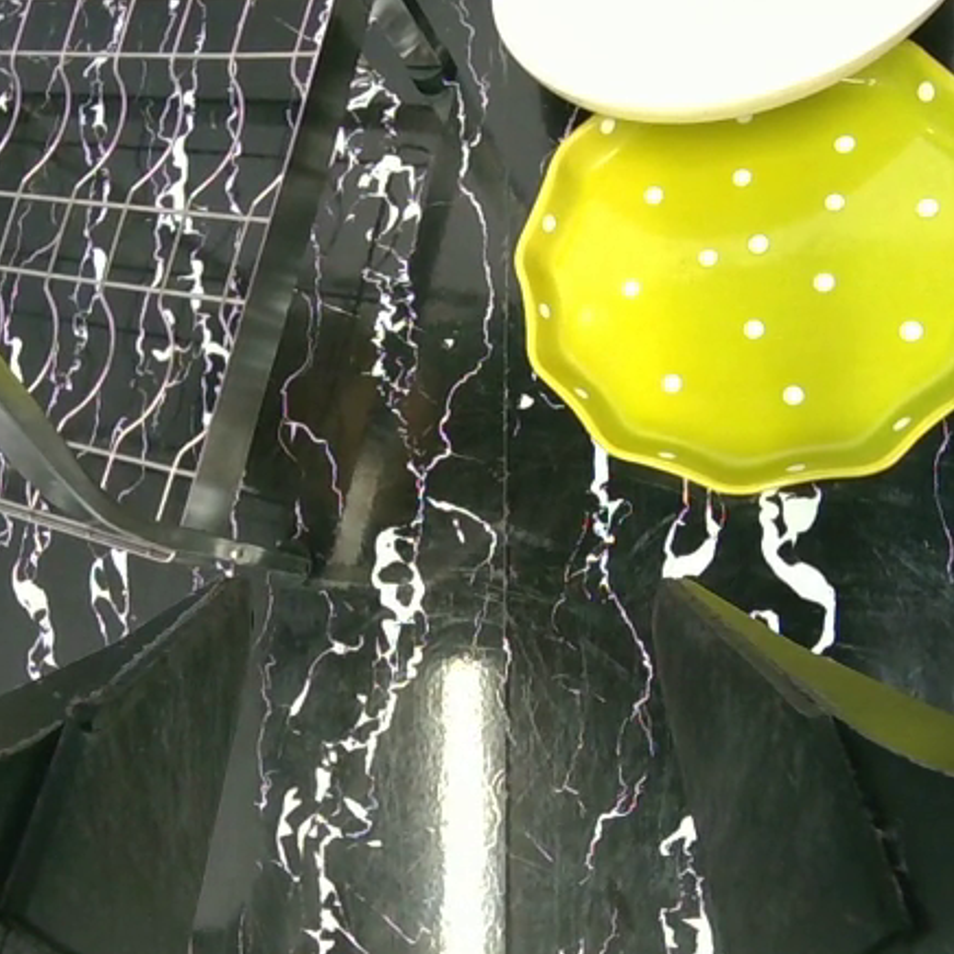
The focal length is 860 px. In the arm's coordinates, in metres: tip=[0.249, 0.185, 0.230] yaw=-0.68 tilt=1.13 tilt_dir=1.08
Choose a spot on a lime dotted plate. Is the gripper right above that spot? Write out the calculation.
Lime dotted plate: pixel (769, 294)
Spot straight below the gripper: (656, 648)
Gap right in the image ≈ 0.055 m
Gap up in the image ≈ 0.139 m
Image right, in the arm's axes = (cos(yaw), sin(yaw)) = (cos(-0.68), sin(-0.68)) = (0.778, -0.629)
Image up, in the arm's axes = (-sin(yaw), cos(yaw)) = (0.629, 0.778)
Move = gap right · image right + gap up · image up = 0.055 · (0.778, -0.629) + 0.139 · (0.629, 0.778) = (0.130, 0.074) m
Target = tip + move = (0.249, 0.185) + (0.130, 0.074) = (0.379, 0.259) m
Distance to move = √(0.130² + 0.074²) = 0.150 m
Lined up (within 0.02 m)? 0.150 ≥ 0.02, so no
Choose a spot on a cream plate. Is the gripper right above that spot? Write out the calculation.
Cream plate: pixel (637, 36)
Spot straight below the gripper: (656, 648)
Gap right in the image ≈ 0.012 m (measured parallel to the ground, though from here the point appears left of the landing spot)
Gap up in the image ≈ 0.263 m
Image right, in the arm's axes = (cos(yaw), sin(yaw)) = (cos(-0.68), sin(-0.68)) = (0.778, -0.629)
Image up, in the arm's axes = (-sin(yaw), cos(yaw)) = (0.629, 0.778)
Move = gap right · image right + gap up · image up = 0.012 · (0.778, -0.629) + 0.263 · (0.629, 0.778) = (0.175, 0.197) m
Target = tip + move = (0.249, 0.185) + (0.175, 0.197) = (0.424, 0.382) m
Distance to move = √(0.175² + 0.197²) = 0.264 m
Lined up (within 0.02 m)? 0.264 ≥ 0.02, so no
